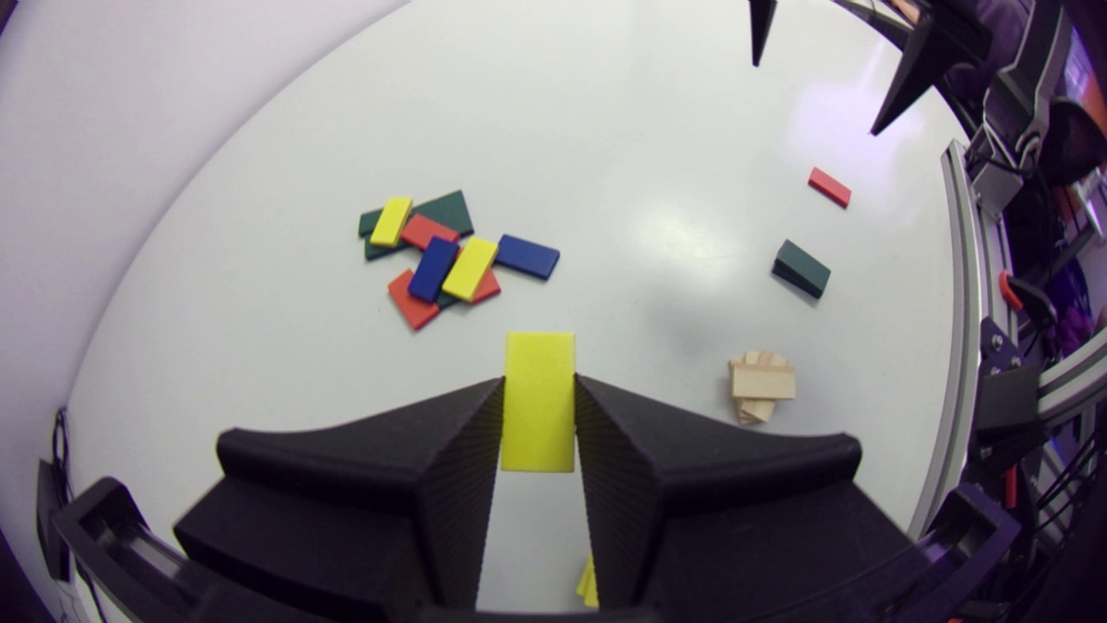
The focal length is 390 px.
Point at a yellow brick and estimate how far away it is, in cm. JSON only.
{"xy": [538, 414], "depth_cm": 12.7}
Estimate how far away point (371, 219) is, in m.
0.291
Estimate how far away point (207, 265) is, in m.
0.311
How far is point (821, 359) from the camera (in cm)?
20.2
